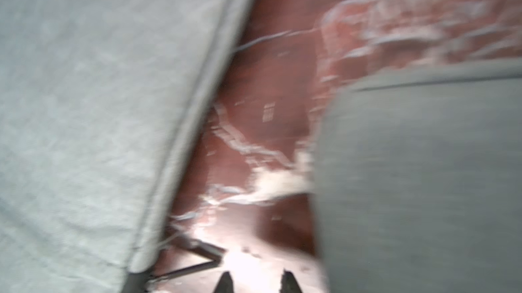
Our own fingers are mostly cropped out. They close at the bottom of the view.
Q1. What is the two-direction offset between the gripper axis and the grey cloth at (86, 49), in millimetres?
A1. 67 left, 83 up

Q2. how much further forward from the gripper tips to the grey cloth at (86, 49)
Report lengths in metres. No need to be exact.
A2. 0.03

